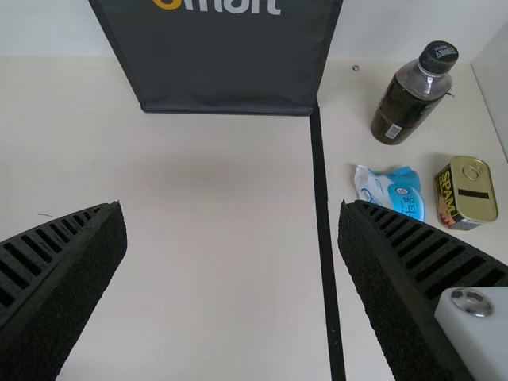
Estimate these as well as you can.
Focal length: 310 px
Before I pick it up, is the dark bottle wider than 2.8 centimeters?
Yes.
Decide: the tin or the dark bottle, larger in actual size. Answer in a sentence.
Regardless of how they appear in the image, the bigger of the tin and the dark bottle is the dark bottle.
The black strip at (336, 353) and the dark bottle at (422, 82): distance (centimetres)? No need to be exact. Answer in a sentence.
The distance separating the black strip at (336, 353) and the dark bottle at (422, 82) is roughly 36 centimeters.
